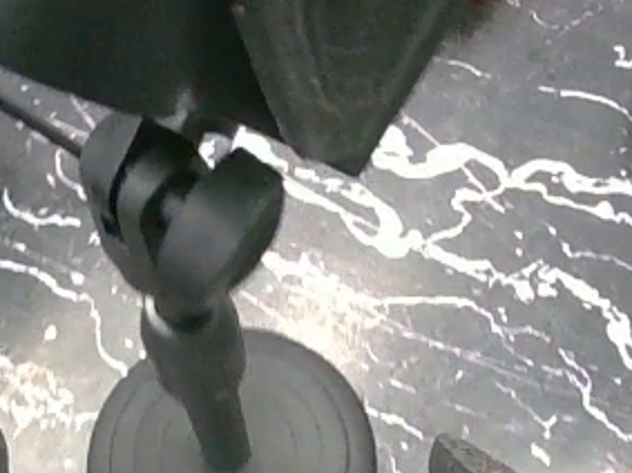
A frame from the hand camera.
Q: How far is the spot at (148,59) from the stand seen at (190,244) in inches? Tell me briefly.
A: Straight line: 1.7in.
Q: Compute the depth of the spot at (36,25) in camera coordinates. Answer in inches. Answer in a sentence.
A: It's roughly 4.0in from the lens.
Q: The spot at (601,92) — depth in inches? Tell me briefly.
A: Estimated at 16.7in.
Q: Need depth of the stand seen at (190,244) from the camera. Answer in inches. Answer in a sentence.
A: It's about 5.7in away.
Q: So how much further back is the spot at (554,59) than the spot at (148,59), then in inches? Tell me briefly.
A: Roughly 12.7in.
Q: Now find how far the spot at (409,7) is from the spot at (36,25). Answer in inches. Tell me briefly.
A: Roughly 2.1in.
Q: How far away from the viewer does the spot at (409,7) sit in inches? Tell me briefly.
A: About 5.1in.
